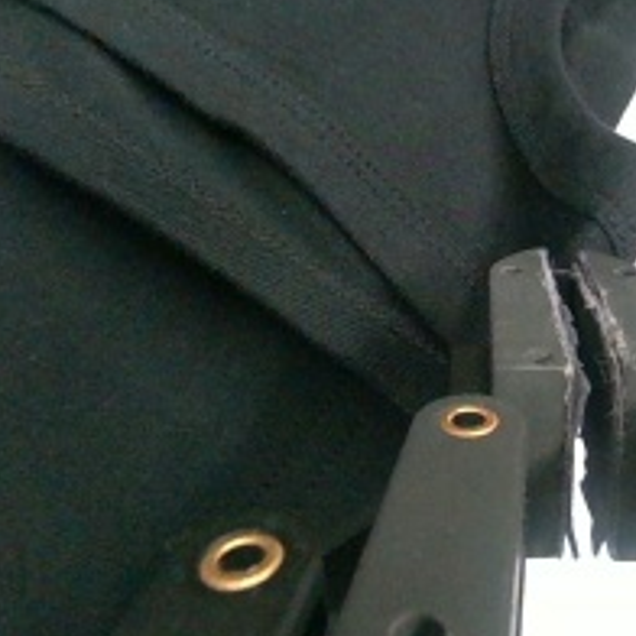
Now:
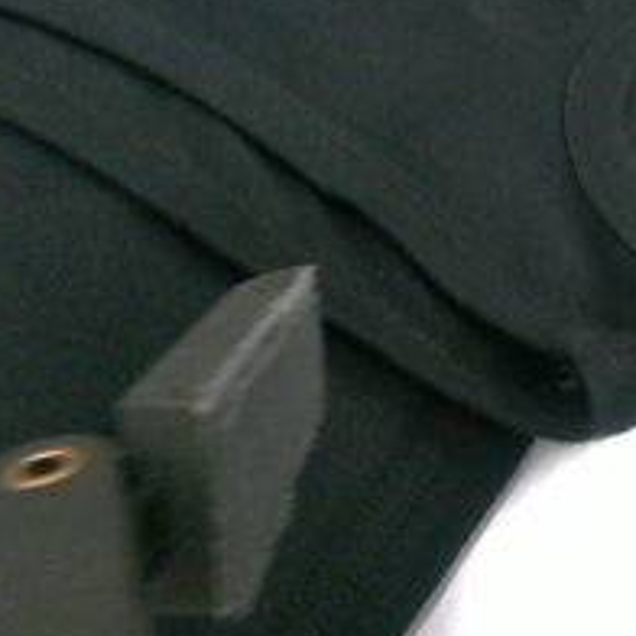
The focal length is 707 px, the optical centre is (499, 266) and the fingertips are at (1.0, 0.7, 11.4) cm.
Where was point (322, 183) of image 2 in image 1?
[210, 109]
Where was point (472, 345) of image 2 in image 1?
[378, 286]
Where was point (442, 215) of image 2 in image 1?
[352, 145]
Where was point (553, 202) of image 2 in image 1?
[475, 133]
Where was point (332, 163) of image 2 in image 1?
[221, 87]
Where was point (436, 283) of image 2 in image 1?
[339, 220]
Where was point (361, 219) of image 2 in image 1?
[255, 150]
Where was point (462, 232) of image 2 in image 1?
[374, 164]
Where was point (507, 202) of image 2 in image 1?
[425, 132]
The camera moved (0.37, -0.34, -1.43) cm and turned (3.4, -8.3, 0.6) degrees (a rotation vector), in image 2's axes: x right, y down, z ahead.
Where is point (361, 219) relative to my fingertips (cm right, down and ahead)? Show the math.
In image 1: (255, 150)
Lens distortion: small
Without the rotation = (255, 150) rotated by (-3.4, 8.3, -0.6) degrees = (365, 198)
Disparity in y = 198 - 219 = -21 px
Pixels from centre = 198 - 266 = -68 px
Depth = (focal length * move down - pixels from centre * move ahead) / disparity = (707 * (-0.34) - (-68) * (-1.43)) / (-21) = (-240.38 - 97.24) / (-21) = -337.62 / (-21) = 16.1 cm
Right of the camera = (x - centre x) * depth / focal length = (361 - 499) * 16.1 / 707 = -3.1 cm
Down from the camera = (y - centre y) * depth / focal length = (219 - 266) * 16.1 / 707 = -1.1 cm
From the fingertips = (right, down, depth) - fingertips = (-3.1, -1.1, 16.1) - (1.0, 0.7, 11.4) = (-4.1, -1.8, 4.7) cm
Between the fingers? no
